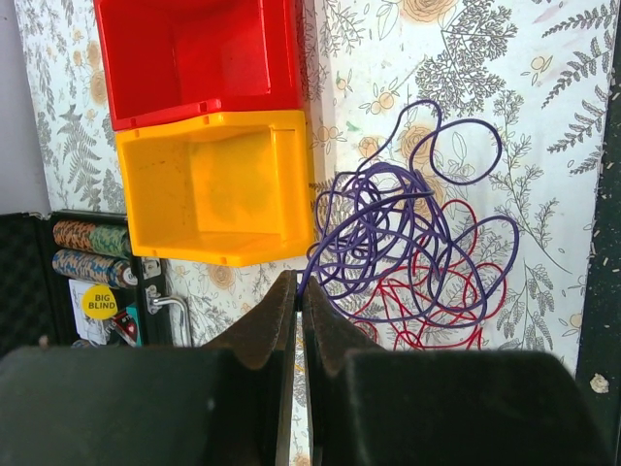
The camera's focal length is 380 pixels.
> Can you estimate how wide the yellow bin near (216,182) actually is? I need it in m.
0.117 metres
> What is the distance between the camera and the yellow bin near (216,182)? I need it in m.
0.403 metres
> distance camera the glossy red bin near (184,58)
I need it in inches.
15.5 inches
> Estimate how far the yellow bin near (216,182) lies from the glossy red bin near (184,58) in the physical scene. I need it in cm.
13.1 centimetres
